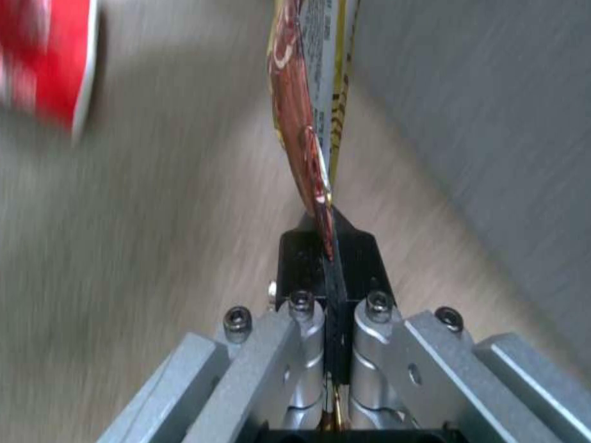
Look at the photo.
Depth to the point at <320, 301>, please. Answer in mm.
100 mm

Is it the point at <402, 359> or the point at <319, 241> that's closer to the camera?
the point at <402, 359>

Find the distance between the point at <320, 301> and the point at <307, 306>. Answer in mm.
9 mm

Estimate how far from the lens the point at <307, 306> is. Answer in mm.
93 mm

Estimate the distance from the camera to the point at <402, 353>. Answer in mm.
80 mm

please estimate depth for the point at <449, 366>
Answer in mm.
66 mm

